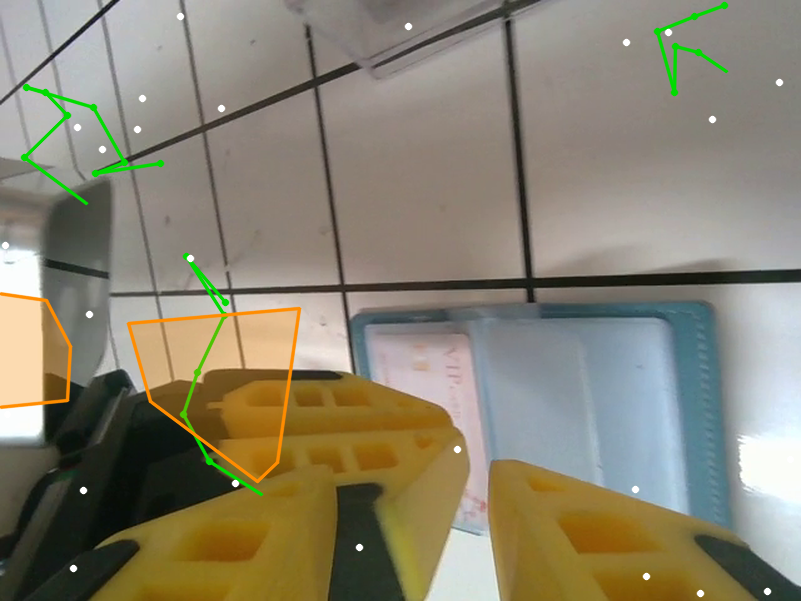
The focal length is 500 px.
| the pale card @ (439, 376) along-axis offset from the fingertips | 11.3 centimetres |
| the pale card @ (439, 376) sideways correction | 1.5 centimetres to the right |
